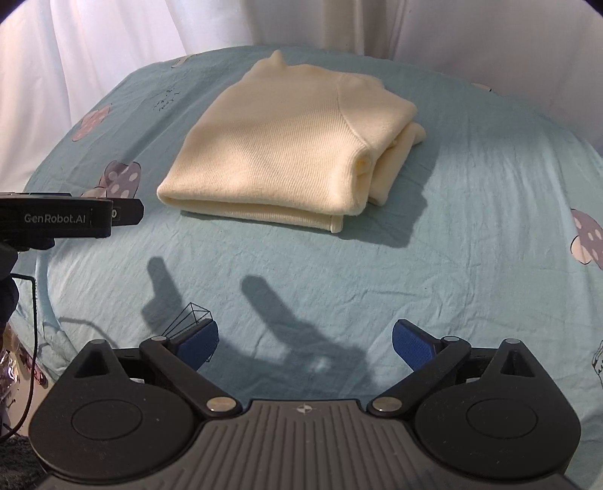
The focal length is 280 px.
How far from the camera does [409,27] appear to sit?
0.360 m

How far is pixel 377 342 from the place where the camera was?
0.603 ft

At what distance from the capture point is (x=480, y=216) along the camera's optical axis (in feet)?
0.721

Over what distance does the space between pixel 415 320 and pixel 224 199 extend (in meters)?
0.181

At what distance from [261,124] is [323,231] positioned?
4.69 inches

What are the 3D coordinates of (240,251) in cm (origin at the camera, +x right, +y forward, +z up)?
(-5.5, 23.4, 0.3)

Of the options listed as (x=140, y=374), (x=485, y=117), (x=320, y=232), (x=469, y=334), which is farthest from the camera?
(x=485, y=117)

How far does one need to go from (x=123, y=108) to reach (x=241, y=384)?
1.937ft

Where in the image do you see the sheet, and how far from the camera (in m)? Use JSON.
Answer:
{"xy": [471, 226], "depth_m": 0.216}

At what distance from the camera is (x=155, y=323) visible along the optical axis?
0.210 metres

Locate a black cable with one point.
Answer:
(35, 340)

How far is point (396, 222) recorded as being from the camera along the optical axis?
8.99 inches

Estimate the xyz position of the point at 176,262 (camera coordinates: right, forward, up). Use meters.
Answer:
(-0.116, 0.237, -0.007)

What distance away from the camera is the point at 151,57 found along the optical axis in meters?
0.562

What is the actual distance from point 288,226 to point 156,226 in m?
0.142

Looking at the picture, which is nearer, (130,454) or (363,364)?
(130,454)

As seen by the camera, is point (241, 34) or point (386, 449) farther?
point (241, 34)

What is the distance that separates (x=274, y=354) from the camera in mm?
189

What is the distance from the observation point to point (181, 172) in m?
0.241
